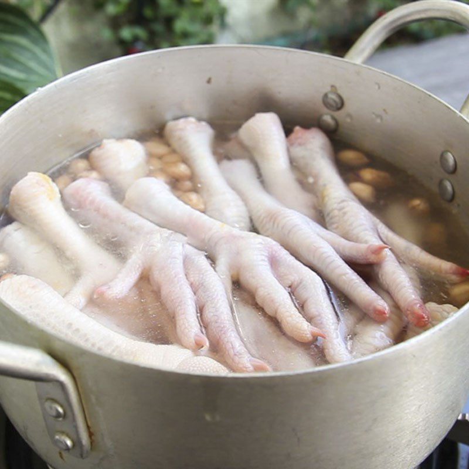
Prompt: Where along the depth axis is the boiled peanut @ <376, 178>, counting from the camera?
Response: 56.6 cm

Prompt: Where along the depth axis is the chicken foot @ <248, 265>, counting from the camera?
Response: 47.7 cm

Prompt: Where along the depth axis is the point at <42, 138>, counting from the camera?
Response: 55.6 cm

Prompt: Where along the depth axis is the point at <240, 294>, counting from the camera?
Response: 47.5 cm

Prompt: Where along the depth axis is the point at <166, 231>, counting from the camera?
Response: 49.9 cm

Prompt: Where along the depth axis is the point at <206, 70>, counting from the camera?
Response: 59.0 cm

